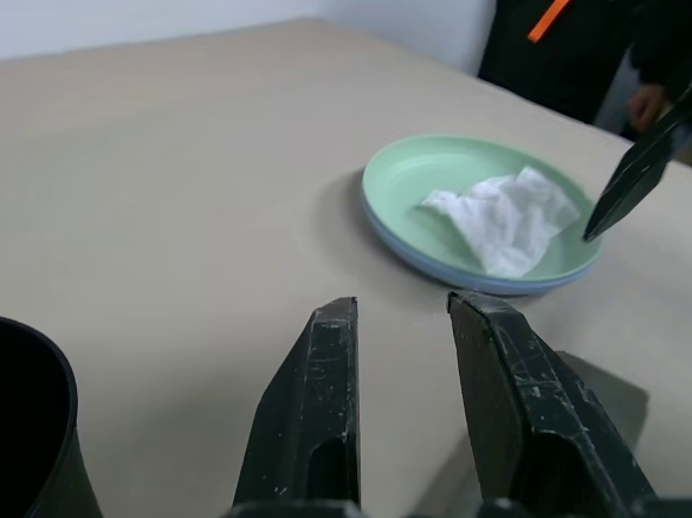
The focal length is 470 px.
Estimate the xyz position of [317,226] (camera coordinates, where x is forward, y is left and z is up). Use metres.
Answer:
(0.363, 0.022, 0.025)

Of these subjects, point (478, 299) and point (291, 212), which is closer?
point (478, 299)

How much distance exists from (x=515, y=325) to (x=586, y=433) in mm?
22

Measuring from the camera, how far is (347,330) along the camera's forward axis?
79 mm

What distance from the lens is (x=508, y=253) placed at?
1.119 ft

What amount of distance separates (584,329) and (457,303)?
0.25 m

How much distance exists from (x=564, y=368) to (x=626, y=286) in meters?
0.33

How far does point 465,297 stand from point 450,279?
22.3 cm

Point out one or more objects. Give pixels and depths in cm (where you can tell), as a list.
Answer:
- tissue (502,215): 36.7 cm
- cup (20,440)

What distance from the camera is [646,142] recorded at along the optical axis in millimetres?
202

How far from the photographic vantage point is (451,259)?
0.34 metres

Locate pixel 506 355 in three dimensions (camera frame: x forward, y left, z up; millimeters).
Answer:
(72, -25, -15)

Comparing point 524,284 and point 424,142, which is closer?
point 524,284

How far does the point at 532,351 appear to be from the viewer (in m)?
0.07

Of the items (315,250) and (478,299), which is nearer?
(478,299)

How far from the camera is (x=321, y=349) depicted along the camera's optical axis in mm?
74

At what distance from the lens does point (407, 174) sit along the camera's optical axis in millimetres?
416

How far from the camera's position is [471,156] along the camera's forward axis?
44.2 centimetres
